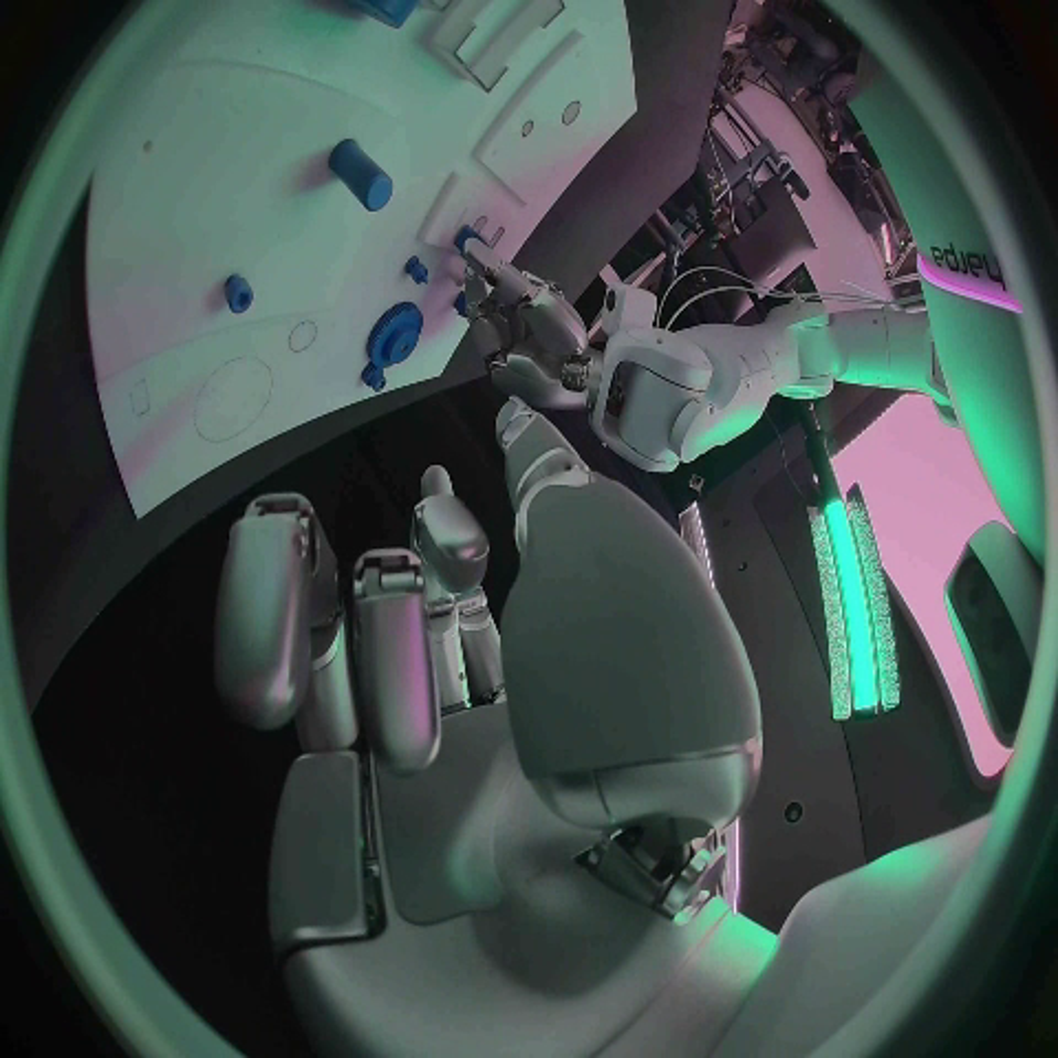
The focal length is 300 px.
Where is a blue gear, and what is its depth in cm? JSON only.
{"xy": [397, 329], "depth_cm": 24.1}
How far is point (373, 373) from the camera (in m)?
0.261
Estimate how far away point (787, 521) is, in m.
1.569
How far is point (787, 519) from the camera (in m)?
1.574
